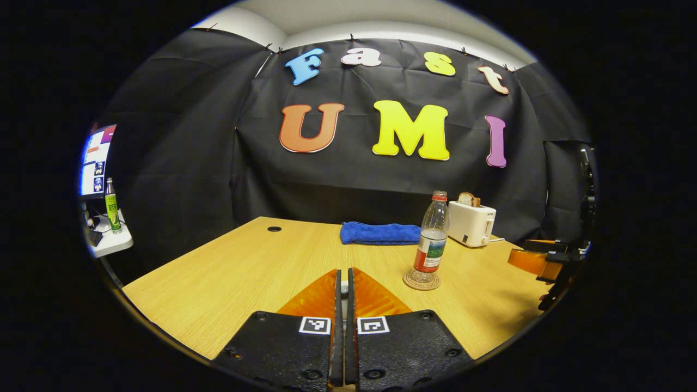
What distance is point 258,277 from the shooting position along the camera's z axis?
0.269m

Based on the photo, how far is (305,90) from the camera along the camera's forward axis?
726 mm

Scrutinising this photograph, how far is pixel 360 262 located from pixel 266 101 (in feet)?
3.180

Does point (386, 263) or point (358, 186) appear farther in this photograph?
point (358, 186)

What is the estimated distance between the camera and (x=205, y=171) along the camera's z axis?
1.880 ft

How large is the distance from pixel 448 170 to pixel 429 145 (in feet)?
0.463

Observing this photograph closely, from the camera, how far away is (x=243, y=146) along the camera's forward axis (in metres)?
0.739

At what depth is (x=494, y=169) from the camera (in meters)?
0.587

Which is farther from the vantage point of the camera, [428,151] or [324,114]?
[324,114]

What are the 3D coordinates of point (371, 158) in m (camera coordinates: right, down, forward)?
(0.096, -0.182, 0.674)

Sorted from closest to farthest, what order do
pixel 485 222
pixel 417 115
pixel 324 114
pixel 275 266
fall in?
pixel 275 266 → pixel 485 222 → pixel 417 115 → pixel 324 114

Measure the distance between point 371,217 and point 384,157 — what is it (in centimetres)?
28.0

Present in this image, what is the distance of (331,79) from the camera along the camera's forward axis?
27.66 inches

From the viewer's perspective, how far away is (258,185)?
0.764m

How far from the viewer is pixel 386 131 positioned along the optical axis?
65.9 centimetres

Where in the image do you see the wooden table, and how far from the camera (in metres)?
(228, 273), 0.253 metres

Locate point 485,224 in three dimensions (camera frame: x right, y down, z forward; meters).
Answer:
(0.452, 0.100, 0.429)

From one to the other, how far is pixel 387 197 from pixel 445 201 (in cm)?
38.0

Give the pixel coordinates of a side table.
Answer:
(109, 243)

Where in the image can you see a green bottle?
[111,203]
